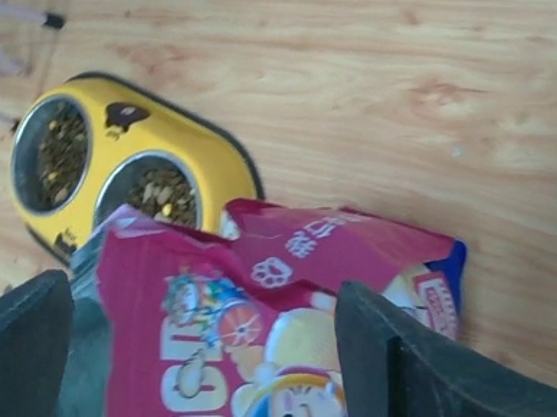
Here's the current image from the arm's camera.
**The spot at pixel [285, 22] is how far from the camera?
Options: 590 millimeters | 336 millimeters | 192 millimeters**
590 millimeters

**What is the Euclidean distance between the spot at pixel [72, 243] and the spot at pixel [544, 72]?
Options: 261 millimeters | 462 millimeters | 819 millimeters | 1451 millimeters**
462 millimeters

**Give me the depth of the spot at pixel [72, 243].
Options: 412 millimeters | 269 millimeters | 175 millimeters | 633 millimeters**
633 millimeters

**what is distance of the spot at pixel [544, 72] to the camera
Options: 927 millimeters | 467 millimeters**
467 millimeters

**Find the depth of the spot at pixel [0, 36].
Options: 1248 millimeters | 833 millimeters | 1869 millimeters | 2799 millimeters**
833 millimeters

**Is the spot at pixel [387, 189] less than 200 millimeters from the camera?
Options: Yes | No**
No

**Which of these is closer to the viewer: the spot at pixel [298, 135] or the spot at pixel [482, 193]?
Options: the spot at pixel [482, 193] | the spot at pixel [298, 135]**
the spot at pixel [482, 193]

